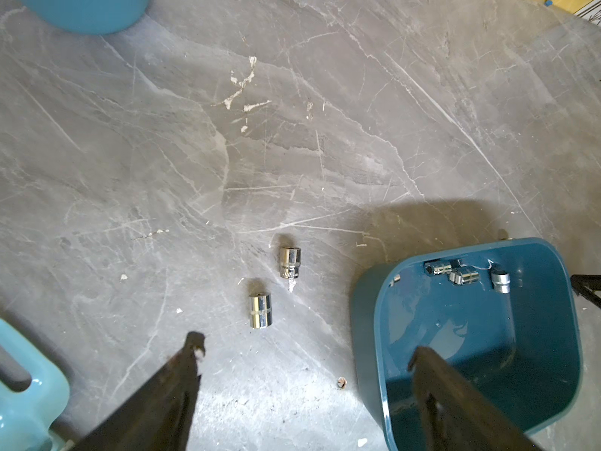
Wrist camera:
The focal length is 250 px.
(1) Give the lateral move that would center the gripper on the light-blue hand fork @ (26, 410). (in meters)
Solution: left: 0.186
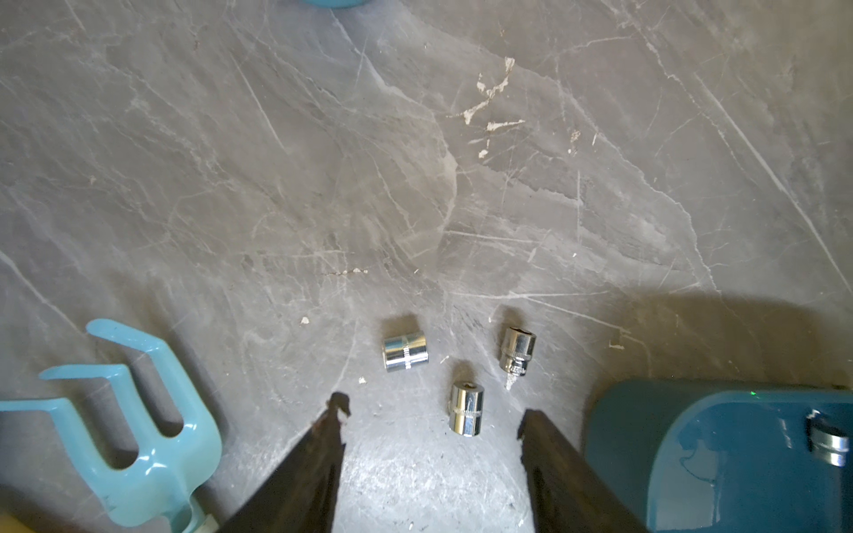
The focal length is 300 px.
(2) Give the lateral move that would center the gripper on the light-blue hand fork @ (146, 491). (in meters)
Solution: left: 0.150
